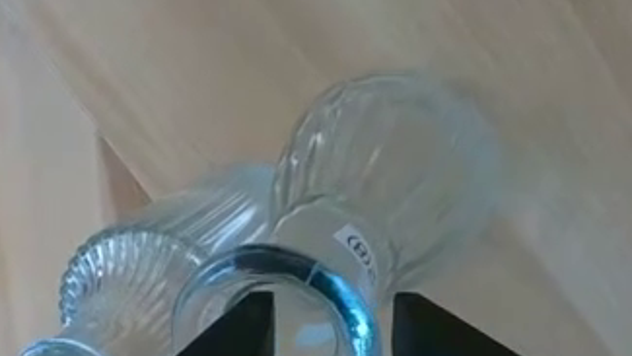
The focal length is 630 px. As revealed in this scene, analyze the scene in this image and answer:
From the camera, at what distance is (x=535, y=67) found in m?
0.216

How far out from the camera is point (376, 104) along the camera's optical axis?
21.6 centimetres

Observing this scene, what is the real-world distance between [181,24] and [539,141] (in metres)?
0.137

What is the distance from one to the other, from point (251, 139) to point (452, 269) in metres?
0.090

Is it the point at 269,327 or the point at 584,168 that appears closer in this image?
the point at 269,327

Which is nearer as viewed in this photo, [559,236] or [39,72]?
[559,236]

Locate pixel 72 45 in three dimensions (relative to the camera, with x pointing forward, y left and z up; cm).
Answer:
(25.3, 9.9, 5.4)

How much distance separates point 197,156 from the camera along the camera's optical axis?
9.87 inches

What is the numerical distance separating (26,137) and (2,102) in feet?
0.070

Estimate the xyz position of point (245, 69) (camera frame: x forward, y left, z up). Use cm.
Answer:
(23.9, 2.7, 4.1)

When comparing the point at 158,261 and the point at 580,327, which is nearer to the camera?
the point at 158,261

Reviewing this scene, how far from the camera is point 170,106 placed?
0.249m

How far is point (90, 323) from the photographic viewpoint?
13.8cm

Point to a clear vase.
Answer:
[310,314]

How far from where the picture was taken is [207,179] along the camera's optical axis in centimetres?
25.2

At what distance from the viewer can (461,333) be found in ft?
0.283

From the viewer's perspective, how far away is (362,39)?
8.95 inches
